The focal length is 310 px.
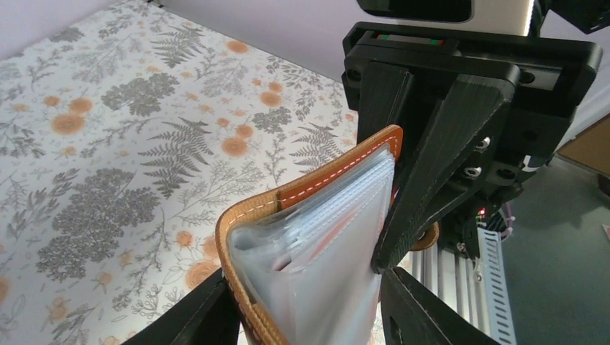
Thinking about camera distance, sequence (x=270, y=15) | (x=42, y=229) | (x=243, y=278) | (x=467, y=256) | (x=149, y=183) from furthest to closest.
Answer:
(x=270, y=15)
(x=467, y=256)
(x=149, y=183)
(x=42, y=229)
(x=243, y=278)

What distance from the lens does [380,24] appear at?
151 millimetres

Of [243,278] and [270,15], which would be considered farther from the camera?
[270,15]

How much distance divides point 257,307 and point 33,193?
0.439m

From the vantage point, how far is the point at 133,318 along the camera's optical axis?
12.88 inches

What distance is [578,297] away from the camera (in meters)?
0.508

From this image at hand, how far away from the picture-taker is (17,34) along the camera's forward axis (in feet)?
1.640

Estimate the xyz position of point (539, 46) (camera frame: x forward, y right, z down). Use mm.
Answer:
(119, 90, -48)

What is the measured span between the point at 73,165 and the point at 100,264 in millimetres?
150

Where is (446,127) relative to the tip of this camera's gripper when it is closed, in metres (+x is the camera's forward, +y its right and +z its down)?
(0.023, 0.051, -0.051)

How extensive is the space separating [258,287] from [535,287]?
1.936 ft

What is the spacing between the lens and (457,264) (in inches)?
19.12

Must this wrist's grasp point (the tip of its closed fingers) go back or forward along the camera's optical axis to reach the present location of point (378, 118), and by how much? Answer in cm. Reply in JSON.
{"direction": "forward", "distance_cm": 3.7}

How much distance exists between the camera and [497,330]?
433 mm

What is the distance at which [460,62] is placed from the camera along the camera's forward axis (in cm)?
12.5

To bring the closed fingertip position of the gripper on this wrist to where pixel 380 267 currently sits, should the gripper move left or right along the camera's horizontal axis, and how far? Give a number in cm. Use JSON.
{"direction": "right", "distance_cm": 2.6}

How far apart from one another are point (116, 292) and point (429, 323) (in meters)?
0.375

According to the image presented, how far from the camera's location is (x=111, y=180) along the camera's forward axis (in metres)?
0.414

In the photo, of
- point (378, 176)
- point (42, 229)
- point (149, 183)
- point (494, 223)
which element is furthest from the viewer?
point (494, 223)

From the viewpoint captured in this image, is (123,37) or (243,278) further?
(123,37)

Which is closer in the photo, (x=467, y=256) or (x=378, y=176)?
(x=378, y=176)

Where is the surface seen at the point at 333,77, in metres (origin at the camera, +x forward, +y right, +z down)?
(0.779, 0.068, -0.236)

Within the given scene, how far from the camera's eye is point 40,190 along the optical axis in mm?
380

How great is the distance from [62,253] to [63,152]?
5.88 inches

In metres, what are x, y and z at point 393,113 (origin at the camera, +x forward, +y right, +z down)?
(0.129, 0.036, -0.024)

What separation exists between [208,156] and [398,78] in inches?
15.69

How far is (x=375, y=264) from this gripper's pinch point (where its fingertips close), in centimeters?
3.2
